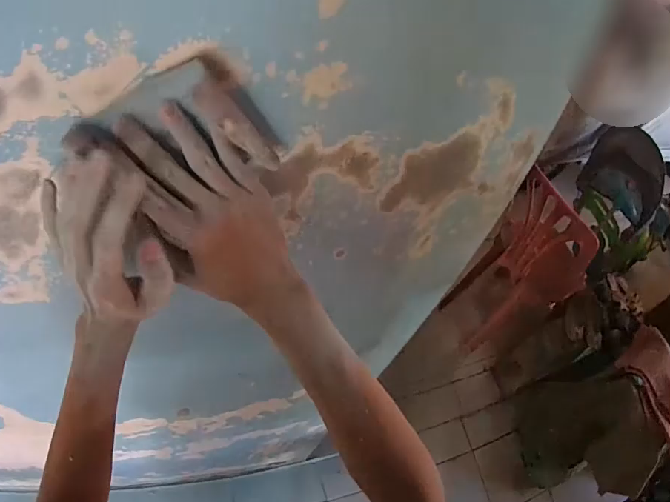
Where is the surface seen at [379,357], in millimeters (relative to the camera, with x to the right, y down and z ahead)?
(76, 176, 740)

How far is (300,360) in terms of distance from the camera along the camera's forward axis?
34.0 cm

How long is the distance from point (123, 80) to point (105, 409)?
0.27 m

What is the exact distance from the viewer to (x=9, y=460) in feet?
2.43

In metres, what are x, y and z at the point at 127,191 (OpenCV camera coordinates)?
(-0.116, -0.033, 0.236)

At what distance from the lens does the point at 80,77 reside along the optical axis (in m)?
0.22

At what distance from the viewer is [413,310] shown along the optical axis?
2.118 ft

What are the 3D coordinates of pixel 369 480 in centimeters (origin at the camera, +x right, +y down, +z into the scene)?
(3.8, 19.7, 35.9)

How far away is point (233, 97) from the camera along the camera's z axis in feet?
0.87

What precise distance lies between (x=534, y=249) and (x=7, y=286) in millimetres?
1635

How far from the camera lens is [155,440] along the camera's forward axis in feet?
2.60

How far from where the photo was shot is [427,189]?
1.420 feet

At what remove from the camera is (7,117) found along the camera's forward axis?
217 mm

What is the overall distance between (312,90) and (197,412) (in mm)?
623

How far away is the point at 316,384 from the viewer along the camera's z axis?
346 mm
